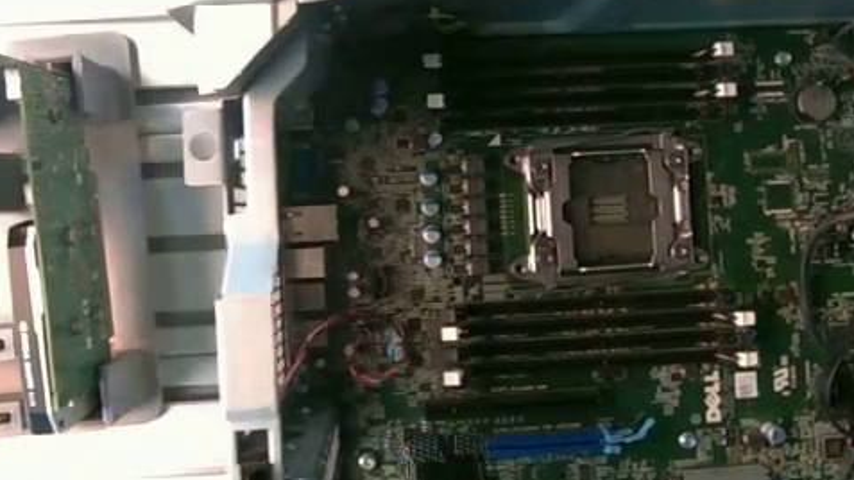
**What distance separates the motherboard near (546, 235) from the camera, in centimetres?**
35.9 cm

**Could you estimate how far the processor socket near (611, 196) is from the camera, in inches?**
14.3 in

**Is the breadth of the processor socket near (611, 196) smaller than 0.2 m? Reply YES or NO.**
YES

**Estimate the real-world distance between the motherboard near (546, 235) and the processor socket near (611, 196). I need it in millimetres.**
40 mm

